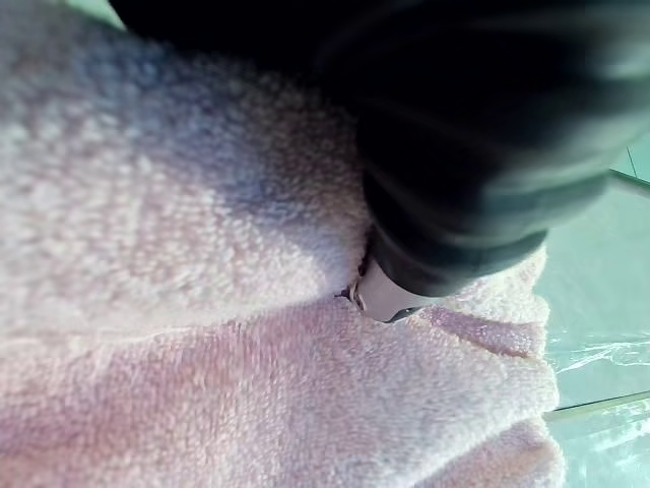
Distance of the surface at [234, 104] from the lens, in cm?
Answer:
7cm.
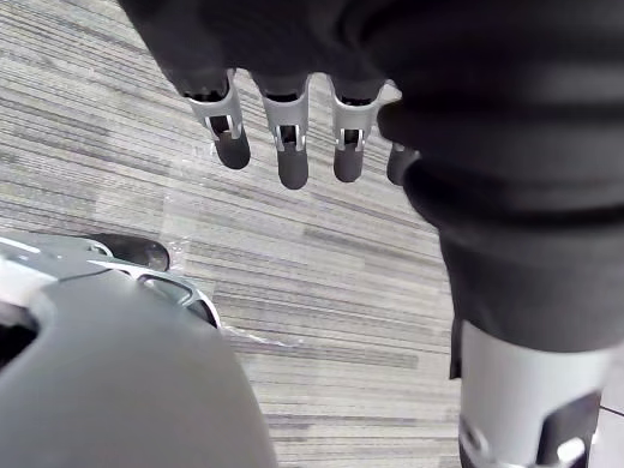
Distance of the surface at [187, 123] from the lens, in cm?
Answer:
56cm.
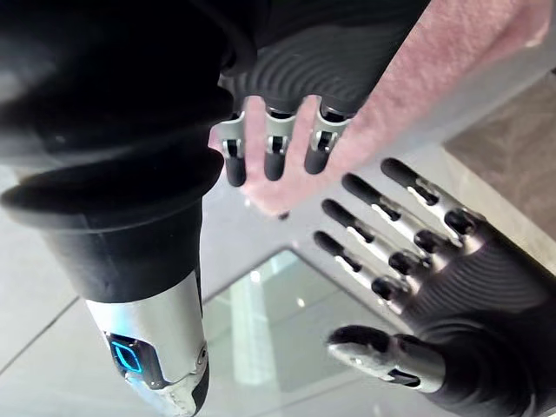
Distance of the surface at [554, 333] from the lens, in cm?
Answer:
14cm.
